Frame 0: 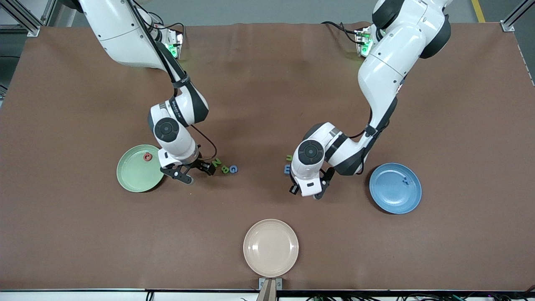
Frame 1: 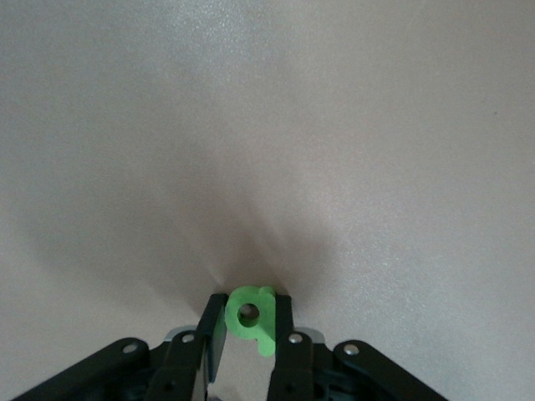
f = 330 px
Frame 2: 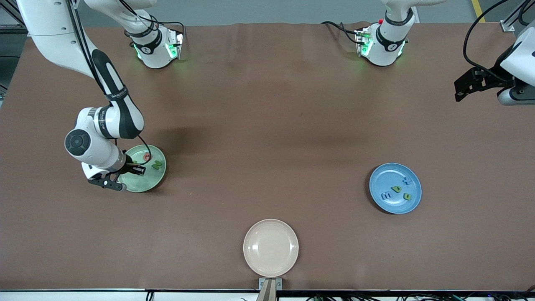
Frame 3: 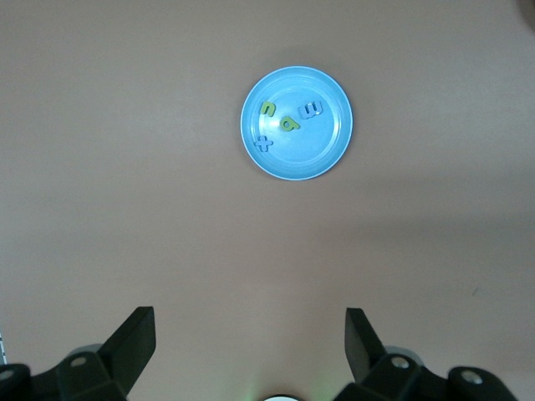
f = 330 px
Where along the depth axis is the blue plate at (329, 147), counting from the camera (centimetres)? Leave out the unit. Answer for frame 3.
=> 59.2
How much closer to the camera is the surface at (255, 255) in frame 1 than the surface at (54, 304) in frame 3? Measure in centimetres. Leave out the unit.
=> 55.9
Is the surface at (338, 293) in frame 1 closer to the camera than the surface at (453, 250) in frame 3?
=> yes
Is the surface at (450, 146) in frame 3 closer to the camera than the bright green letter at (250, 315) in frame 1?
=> no
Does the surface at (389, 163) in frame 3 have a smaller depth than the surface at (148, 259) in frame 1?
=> no
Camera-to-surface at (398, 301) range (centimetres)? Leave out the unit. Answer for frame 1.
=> 15.5
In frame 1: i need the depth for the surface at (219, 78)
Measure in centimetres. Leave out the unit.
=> 13.9
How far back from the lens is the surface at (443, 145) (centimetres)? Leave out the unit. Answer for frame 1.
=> 14.4
